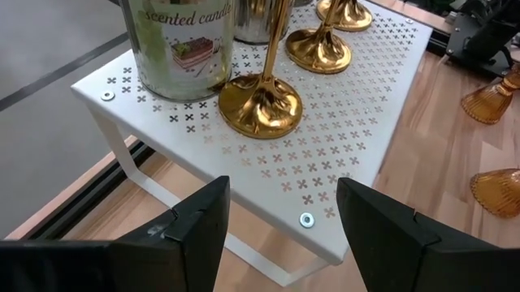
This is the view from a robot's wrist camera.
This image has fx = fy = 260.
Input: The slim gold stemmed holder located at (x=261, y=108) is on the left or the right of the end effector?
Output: left
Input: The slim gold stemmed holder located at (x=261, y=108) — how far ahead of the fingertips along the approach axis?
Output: 3.9in
